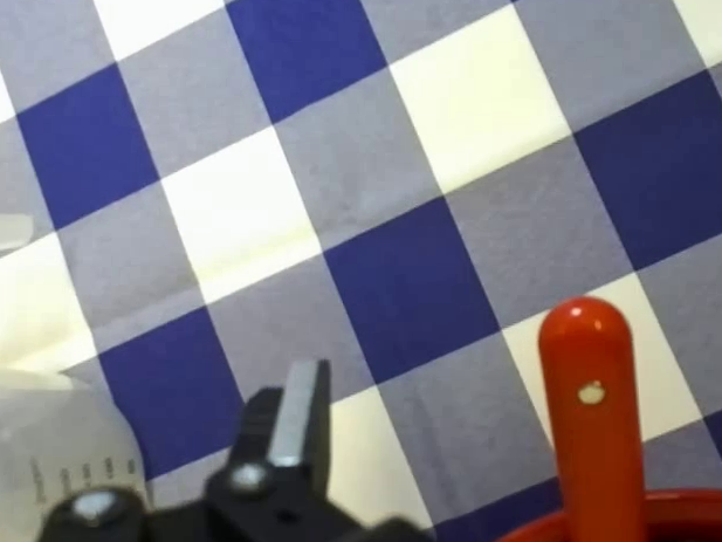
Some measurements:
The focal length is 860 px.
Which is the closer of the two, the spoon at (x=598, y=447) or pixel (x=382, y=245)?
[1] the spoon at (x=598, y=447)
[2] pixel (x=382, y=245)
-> 1
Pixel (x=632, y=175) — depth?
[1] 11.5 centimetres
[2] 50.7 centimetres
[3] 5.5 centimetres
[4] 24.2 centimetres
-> 4
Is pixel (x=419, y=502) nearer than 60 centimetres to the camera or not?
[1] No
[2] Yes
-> 2
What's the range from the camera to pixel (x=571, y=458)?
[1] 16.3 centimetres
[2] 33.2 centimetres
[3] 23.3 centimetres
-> 1
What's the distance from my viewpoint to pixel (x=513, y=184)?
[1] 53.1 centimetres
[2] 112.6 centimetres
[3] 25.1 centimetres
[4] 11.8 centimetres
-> 3
